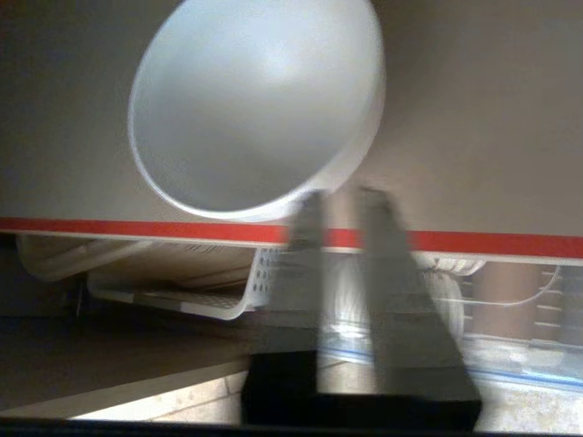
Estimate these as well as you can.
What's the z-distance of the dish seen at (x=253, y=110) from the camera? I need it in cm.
It's 20.5 centimetres away.

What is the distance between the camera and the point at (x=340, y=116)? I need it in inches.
7.1 inches from the camera.

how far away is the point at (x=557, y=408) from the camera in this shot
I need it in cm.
It's 52.7 centimetres away.

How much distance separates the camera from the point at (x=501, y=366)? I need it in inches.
The point at (x=501, y=366) sits about 12.6 inches away.

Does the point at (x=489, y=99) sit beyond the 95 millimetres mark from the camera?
Yes

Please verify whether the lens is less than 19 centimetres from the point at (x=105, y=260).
No

